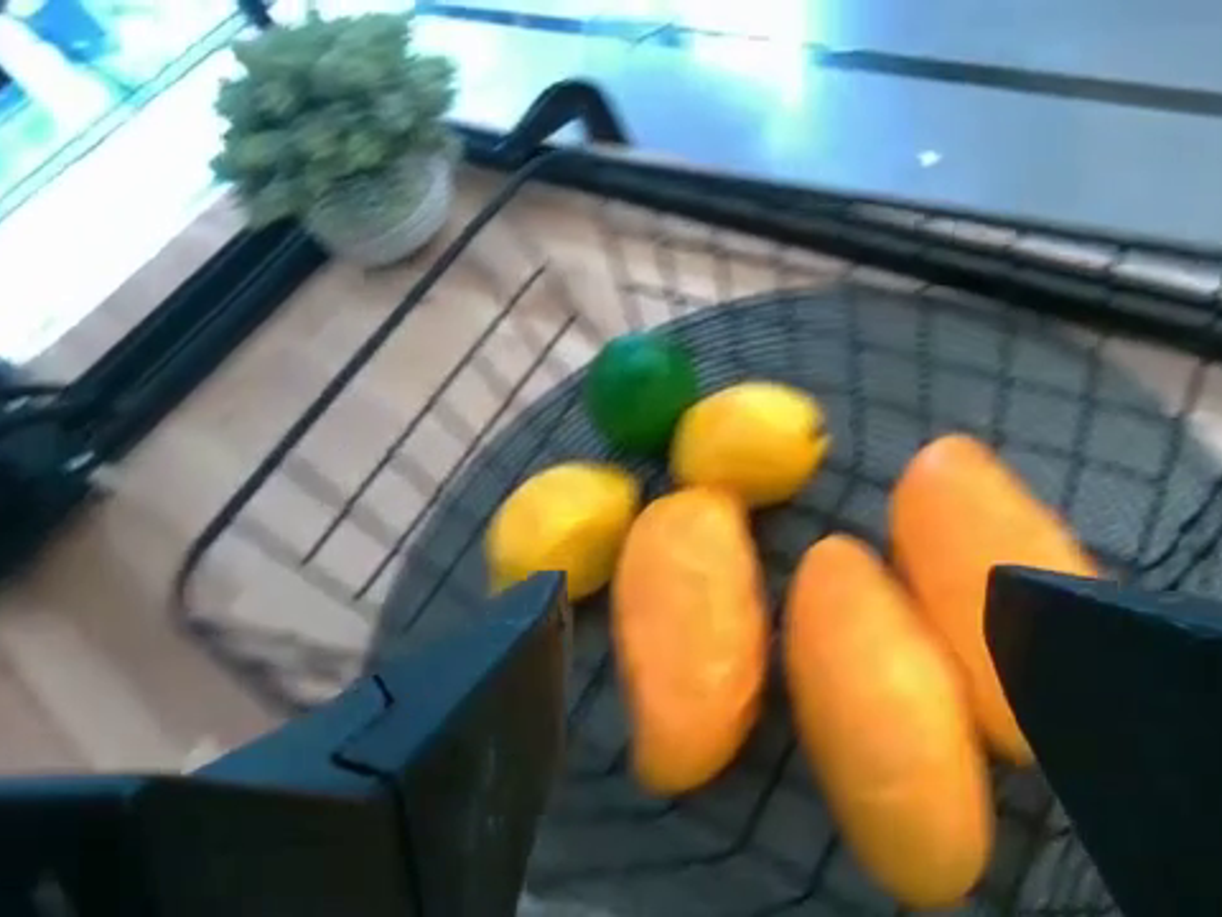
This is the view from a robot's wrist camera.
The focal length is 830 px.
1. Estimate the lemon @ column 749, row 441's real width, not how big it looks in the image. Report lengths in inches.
2.4in
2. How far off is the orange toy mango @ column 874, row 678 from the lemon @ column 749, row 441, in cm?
11.4cm
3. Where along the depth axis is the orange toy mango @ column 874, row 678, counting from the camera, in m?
0.251m
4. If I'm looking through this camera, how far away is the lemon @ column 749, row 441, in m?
0.330m
